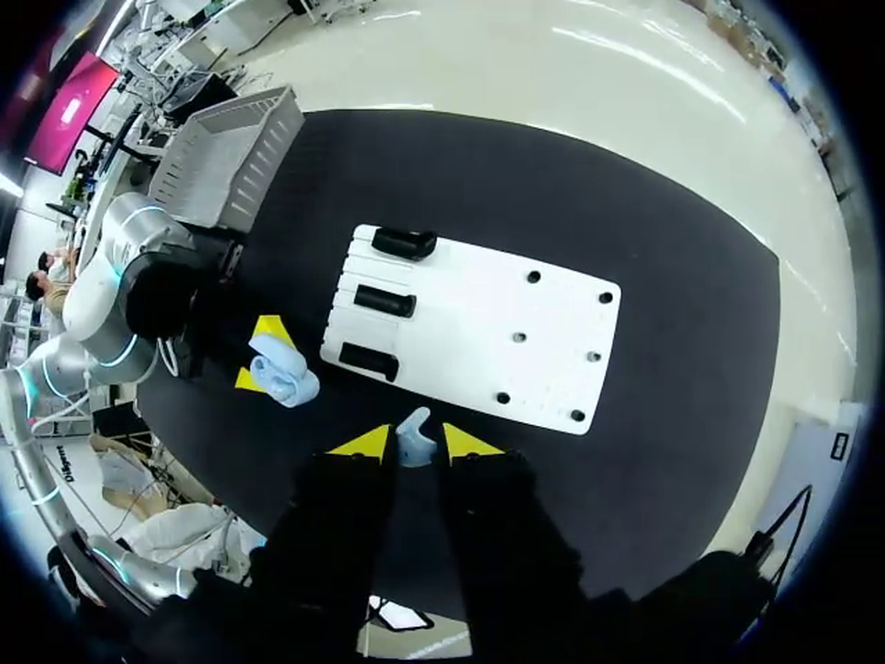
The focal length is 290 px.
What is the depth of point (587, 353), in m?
0.26
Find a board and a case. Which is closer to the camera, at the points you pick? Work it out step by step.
Board: at (477, 340), depth ≈ 27.8 cm
Case: at (285, 375), depth ≈ 17.3 cm
Comparison: 17.3 < 27.8
Closer: case
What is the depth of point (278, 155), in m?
0.34
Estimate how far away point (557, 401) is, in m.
0.26
